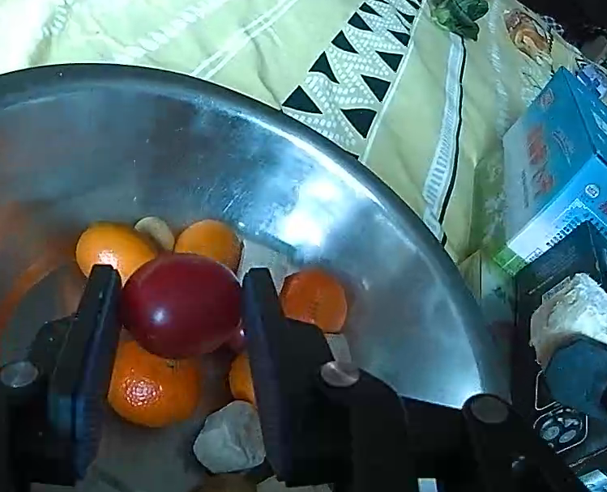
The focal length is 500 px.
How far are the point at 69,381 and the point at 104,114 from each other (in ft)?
0.592

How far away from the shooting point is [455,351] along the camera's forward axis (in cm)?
25.3

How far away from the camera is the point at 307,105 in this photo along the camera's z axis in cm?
42.4

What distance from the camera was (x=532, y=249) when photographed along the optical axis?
36.0cm

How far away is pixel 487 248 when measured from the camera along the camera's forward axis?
39.3cm

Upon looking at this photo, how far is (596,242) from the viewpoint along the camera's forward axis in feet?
1.026

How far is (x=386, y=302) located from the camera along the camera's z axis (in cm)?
28.2

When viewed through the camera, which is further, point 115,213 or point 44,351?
point 115,213

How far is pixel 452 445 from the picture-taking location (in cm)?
7.7

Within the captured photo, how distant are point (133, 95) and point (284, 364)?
0.189m

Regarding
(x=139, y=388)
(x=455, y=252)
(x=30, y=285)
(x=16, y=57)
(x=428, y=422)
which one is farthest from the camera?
(x=455, y=252)

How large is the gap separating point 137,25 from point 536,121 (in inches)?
14.75

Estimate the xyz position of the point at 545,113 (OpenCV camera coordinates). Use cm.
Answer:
(22.9, -10.8, 41.0)

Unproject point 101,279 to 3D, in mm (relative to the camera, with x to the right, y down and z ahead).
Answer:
(-45, 9, 106)

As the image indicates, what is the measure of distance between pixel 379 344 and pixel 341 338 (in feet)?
0.082

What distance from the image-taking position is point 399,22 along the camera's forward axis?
2.086 feet

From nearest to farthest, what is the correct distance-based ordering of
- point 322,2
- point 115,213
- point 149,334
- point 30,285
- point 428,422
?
point 428,422 < point 149,334 < point 30,285 < point 115,213 < point 322,2

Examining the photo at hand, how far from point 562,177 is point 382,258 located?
163 millimetres

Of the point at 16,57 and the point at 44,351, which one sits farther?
the point at 16,57

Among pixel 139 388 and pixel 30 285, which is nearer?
pixel 139 388

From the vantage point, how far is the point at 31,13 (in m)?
0.317

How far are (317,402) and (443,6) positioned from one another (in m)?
0.850

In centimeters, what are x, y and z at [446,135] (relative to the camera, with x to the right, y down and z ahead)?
(15.3, -10.8, 49.9)
